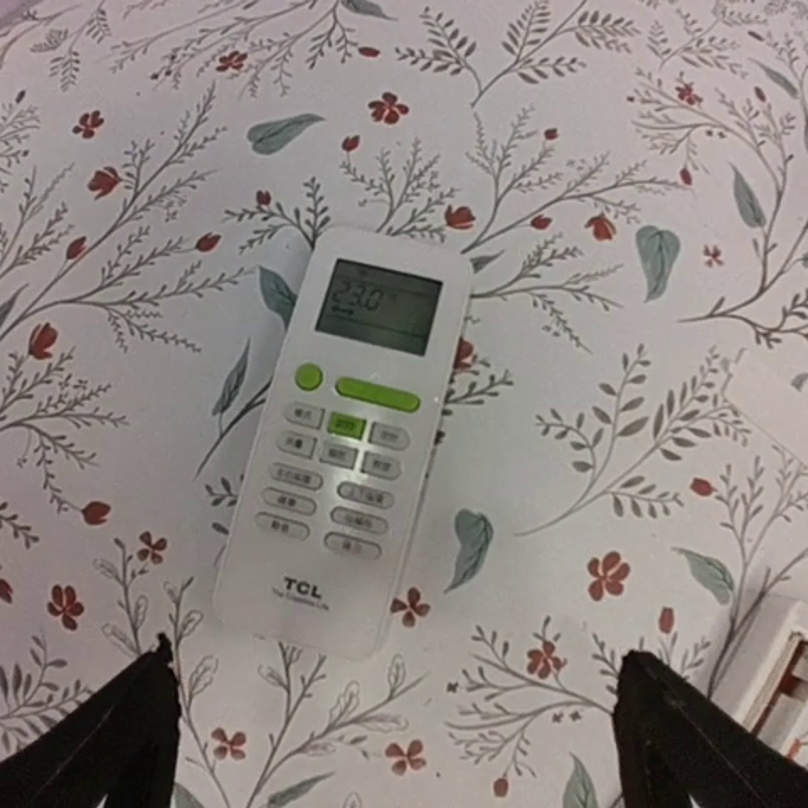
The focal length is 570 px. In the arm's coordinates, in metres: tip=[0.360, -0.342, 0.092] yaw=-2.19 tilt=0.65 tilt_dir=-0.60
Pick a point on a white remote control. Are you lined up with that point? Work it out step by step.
White remote control: at (324, 522)
Going straight down, the gripper lands at: (402, 608)
Offset right in the picture ≈ -0.024 m
Offset up in the picture ≈ 0.029 m
Picture right, in the arm's axes = (cos(yaw), sin(yaw)) = (cos(-2.19), sin(-2.19)) = (-0.580, -0.814)
Picture up, in the arm's axes = (-sin(yaw), cos(yaw)) = (0.814, -0.580)
Move = offset right * picture right + offset up * picture up = -0.024 * (-0.580, -0.814) + 0.029 * (0.814, -0.580) = (0.038, 0.003) m
Goal = tip + move = (0.360, -0.342) + (0.038, 0.003) = (0.398, -0.339) m
Length of the move = sqrt(0.038^2 + 0.003^2) = 0.038 m
Lined up (within 0.02 m)? 0.038 >= 0.02, so no
